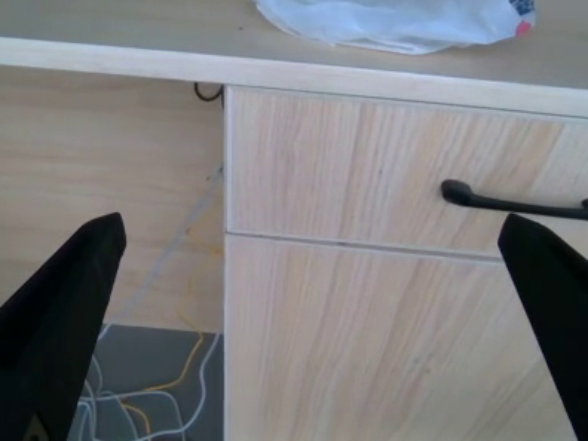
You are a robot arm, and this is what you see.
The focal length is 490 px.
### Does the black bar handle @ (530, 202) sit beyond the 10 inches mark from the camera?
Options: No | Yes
Yes

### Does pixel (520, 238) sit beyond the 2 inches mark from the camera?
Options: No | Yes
Yes

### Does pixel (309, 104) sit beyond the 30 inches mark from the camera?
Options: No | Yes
No

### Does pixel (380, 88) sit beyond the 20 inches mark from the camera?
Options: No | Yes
No

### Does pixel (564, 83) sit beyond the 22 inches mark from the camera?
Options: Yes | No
No

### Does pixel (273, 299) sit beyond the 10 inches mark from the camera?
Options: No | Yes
Yes

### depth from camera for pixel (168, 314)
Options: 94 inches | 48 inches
48 inches

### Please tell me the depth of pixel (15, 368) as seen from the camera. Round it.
3 inches

